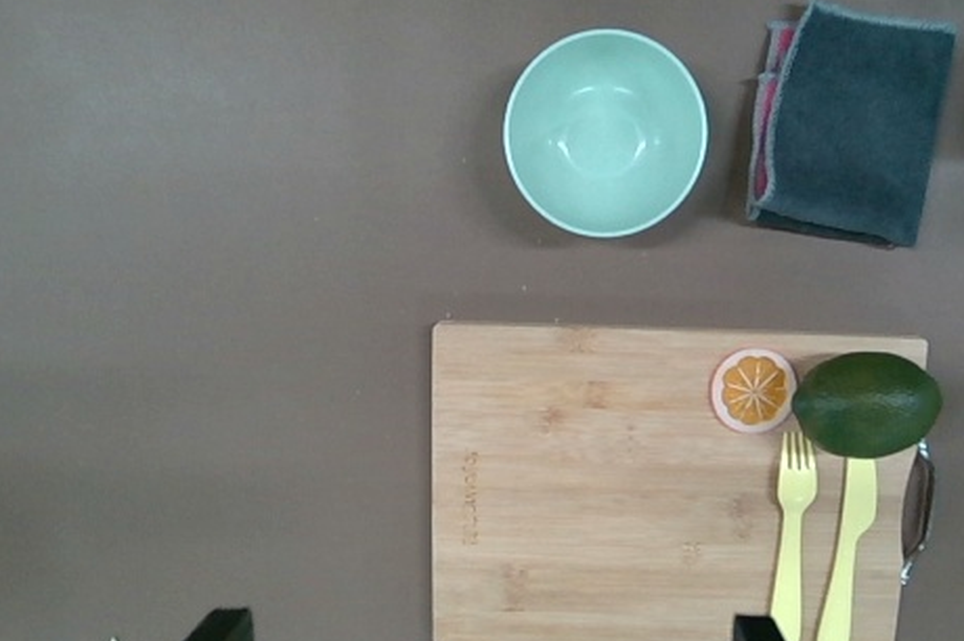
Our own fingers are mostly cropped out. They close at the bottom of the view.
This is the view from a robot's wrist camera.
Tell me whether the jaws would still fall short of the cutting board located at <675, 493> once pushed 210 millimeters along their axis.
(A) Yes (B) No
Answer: A
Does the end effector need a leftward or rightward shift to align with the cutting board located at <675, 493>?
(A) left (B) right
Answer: B
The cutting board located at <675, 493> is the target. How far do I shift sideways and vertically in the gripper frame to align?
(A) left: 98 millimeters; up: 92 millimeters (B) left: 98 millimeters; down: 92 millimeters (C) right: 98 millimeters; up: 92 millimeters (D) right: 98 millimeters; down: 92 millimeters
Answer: D
